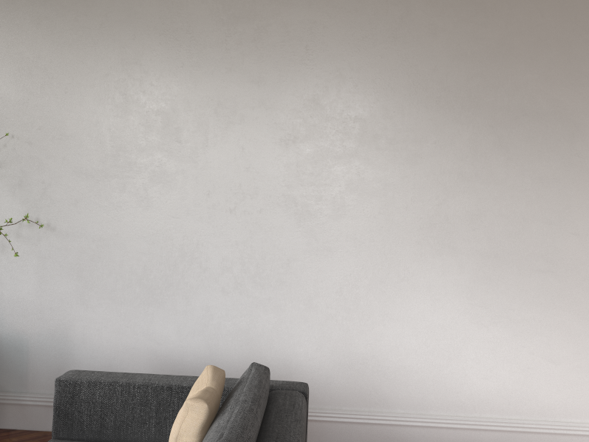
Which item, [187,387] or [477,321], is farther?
[477,321]

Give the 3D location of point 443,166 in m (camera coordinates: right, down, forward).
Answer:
(0.95, -0.34, 4.17)

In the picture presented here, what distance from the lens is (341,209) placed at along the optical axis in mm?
4199

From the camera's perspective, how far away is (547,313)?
415 cm

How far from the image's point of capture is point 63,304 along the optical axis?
428 centimetres

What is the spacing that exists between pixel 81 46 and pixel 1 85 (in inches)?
23.0

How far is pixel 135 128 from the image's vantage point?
4.25 meters

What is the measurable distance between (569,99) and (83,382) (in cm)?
330

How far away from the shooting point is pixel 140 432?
10.3 ft

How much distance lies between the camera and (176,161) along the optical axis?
4.24m

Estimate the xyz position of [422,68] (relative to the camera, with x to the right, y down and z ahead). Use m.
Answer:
(0.81, -0.97, 4.17)

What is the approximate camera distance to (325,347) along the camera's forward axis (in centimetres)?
421

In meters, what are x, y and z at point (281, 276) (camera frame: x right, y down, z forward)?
(-0.08, 0.36, 4.22)

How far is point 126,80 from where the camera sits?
4246 millimetres

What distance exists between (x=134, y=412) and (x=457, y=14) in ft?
9.96

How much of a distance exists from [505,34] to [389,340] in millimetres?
2069

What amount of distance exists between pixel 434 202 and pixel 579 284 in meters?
1.06

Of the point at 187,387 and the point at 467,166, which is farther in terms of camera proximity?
the point at 467,166

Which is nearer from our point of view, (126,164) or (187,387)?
(187,387)

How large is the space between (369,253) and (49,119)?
225 cm

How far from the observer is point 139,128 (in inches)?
167
